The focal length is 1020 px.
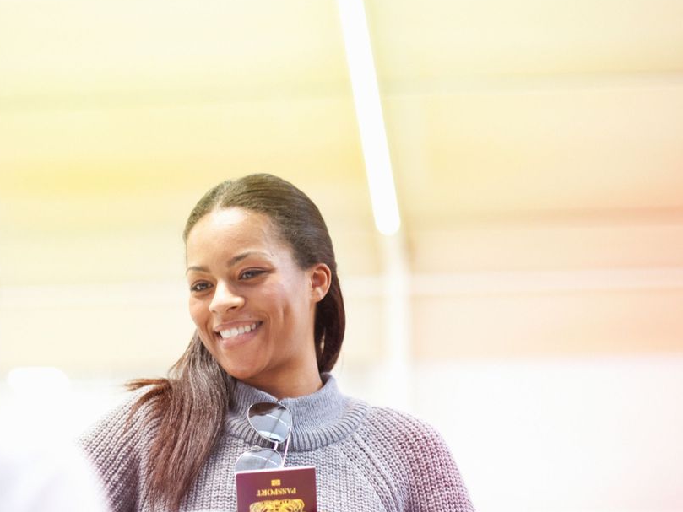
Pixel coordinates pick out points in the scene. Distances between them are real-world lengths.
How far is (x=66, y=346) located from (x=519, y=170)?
899mm

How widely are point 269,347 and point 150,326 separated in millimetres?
224

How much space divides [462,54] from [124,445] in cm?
97

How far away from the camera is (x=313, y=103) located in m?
1.94

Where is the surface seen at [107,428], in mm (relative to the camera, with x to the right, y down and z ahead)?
(-405, 298, 1741)

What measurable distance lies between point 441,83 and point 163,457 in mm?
874

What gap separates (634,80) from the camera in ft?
6.39

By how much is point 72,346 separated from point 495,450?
0.78m

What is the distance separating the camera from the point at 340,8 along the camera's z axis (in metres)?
1.99

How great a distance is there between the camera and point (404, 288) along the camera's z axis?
1890 millimetres

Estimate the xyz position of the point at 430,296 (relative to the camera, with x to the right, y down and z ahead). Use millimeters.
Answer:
(167, 76, 1913)

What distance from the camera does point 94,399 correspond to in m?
1.78

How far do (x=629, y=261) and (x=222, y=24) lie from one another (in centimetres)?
89

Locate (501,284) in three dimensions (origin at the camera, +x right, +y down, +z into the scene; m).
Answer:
(0.29, 0.05, 1.89)

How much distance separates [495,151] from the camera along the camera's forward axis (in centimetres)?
193

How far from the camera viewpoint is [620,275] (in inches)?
74.4

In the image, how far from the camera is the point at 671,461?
6.05ft

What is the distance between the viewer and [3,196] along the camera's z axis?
6.08ft
